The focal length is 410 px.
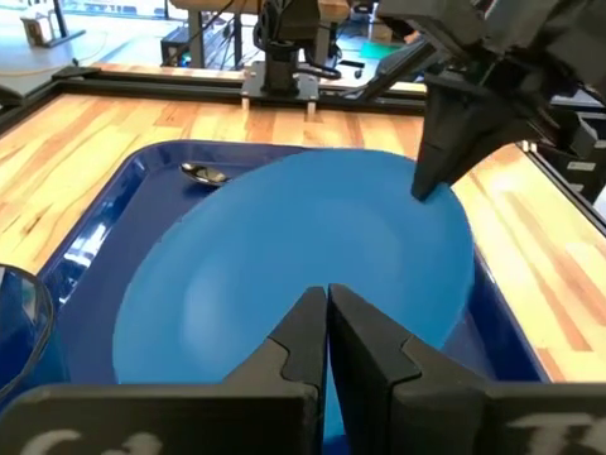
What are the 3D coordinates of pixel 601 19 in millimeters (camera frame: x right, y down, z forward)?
(154, -108, 218)

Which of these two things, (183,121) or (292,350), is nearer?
(292,350)

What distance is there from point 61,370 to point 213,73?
2.276 feet

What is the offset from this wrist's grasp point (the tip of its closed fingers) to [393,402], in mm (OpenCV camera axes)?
(7, 5, -51)

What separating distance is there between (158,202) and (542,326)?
0.366 meters

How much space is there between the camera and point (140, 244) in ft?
1.190

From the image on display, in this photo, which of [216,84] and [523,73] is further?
[216,84]

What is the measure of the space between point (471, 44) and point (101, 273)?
309 mm

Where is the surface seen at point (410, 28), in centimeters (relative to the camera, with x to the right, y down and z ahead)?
(6.1, -11.3, 23.6)

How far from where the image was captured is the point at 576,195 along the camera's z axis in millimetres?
500

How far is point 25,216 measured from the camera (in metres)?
0.385

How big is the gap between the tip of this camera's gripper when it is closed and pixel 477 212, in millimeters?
394

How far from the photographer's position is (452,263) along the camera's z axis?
0.244 metres

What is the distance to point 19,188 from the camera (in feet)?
1.387

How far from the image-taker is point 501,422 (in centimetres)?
3.6

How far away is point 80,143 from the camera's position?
0.521 metres

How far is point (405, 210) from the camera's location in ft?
0.938

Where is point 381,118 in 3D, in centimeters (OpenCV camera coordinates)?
(12.7, -17.6, 66.9)

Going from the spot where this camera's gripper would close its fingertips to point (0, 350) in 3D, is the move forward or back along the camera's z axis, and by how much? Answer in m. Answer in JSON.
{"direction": "forward", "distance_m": 0.074}

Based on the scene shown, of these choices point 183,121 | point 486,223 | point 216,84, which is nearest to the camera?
point 486,223

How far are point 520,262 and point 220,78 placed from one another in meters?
0.565

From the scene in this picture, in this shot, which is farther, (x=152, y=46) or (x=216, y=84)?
(x=152, y=46)

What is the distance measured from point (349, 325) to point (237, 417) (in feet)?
0.158

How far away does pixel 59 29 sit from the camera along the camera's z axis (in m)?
3.741

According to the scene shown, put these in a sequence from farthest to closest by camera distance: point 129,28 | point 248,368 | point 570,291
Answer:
point 129,28
point 570,291
point 248,368

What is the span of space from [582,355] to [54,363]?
13.39 inches

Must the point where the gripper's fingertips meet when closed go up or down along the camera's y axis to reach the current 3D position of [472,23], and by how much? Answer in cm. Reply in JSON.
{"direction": "up", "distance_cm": 12.8}
